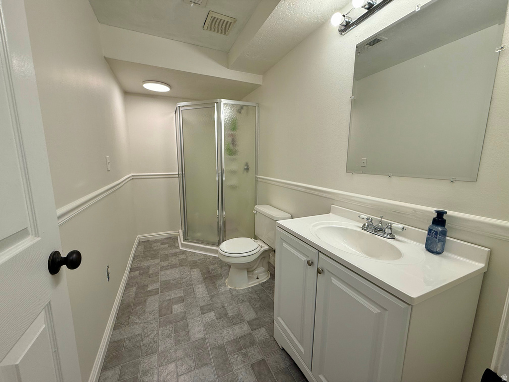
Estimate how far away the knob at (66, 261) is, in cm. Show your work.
Edges: (47, 264), (81, 255)
Real size ≈ 10.4 cm
Apparent size = √((81 − 47)² + (264 − 255)²) = 35 px
Focal length ≈ 210 px
Distance = focal length × real size ÷ apparent size = 210 × 10.4 ÷ 35 = 62.4 cm
